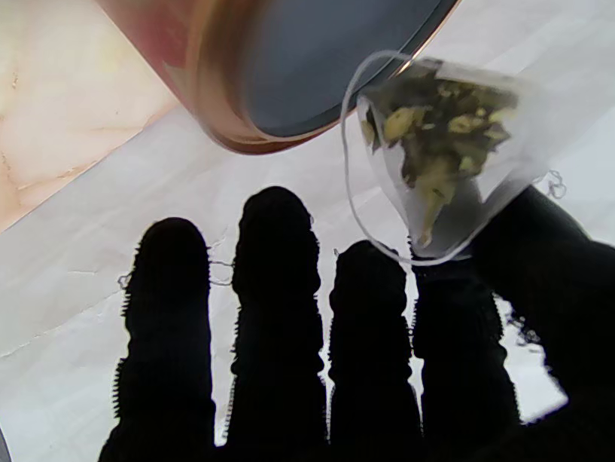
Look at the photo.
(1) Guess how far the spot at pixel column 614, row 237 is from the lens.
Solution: 0.306 m
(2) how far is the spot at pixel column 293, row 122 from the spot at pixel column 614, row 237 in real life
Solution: 0.311 m
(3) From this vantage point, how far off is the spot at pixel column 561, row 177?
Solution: 0.327 m
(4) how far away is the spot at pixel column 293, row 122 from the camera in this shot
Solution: 0.119 m
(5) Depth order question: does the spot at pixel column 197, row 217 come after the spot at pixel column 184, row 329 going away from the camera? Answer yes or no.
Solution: yes
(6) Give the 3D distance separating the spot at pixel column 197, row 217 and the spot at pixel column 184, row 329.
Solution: 0.248 m
